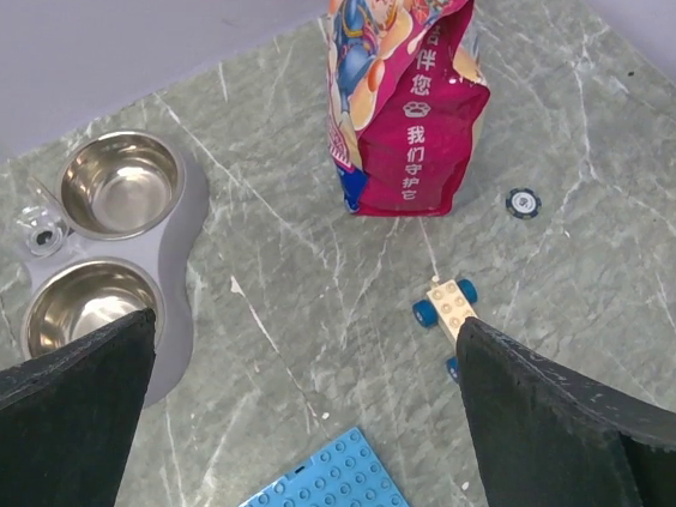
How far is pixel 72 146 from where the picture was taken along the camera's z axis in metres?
0.61

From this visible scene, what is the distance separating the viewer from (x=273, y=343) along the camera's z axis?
522mm

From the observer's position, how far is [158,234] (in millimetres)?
512

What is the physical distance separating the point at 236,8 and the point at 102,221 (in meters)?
0.30

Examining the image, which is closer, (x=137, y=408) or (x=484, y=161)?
(x=137, y=408)

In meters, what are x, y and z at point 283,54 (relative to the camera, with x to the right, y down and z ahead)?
(-0.072, -0.259, 0.677)

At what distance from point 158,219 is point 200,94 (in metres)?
0.21

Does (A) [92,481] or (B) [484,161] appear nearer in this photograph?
(A) [92,481]

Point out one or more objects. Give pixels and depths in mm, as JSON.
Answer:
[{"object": "steel double bowl", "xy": [119, 183], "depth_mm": 575}]

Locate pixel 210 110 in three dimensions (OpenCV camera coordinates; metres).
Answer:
(-0.158, -0.176, 0.638)

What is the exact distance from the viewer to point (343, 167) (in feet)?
1.80

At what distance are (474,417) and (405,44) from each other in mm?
322

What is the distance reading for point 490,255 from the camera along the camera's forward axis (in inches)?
22.25

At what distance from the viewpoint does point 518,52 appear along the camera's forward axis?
0.69m

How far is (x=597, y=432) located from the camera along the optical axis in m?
0.07

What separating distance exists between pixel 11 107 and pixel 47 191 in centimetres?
11.7

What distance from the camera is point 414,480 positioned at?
0.47 m
